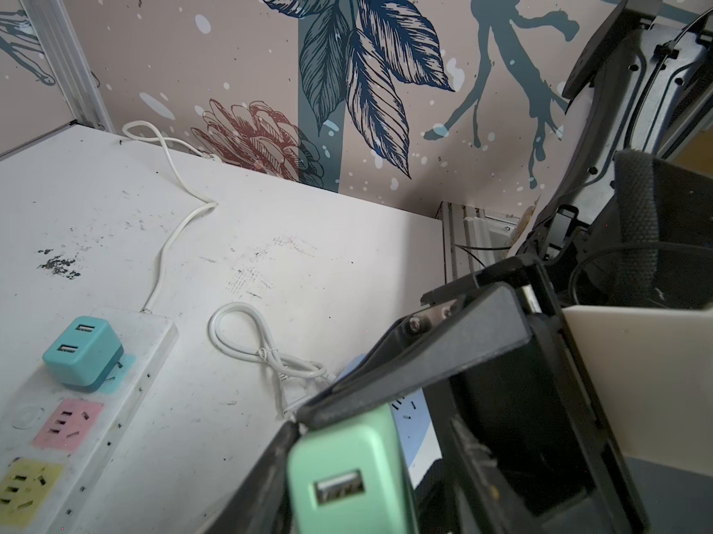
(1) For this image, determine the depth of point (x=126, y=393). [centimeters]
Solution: 27.4
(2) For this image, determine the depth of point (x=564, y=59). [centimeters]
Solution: 41.0
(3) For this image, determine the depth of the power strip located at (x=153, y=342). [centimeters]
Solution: 30.5
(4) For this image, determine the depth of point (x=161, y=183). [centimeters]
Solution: 50.8
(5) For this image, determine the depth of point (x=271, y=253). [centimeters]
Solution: 44.7
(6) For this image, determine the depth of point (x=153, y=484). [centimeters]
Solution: 26.0
